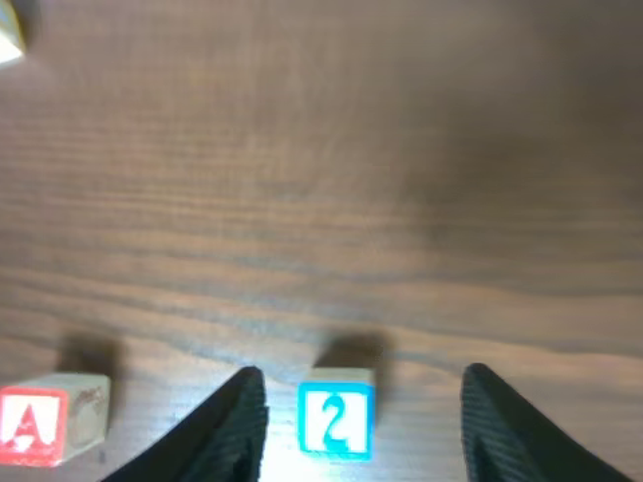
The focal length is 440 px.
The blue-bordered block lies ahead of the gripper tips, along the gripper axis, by 60 mm.
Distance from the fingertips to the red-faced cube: 158 mm.
